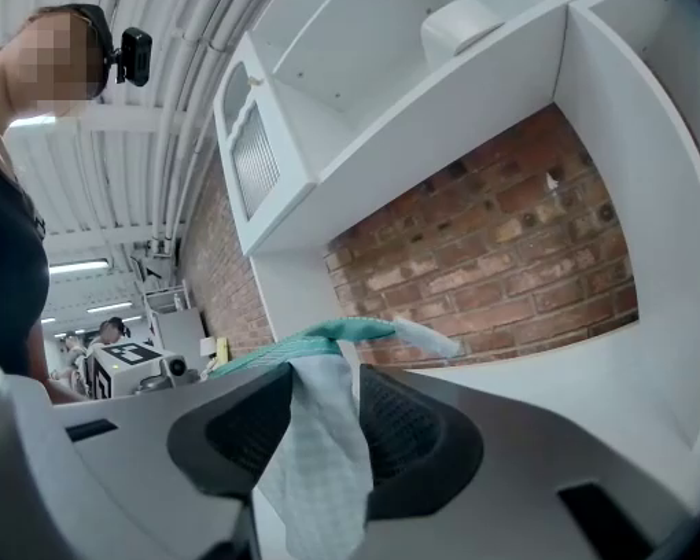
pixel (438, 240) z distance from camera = 507mm
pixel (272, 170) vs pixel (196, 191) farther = pixel (196, 191)
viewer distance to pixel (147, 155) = 1236mm
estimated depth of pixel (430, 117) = 226mm
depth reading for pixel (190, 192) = 1748mm
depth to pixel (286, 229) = 424mm
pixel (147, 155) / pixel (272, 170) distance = 2216mm
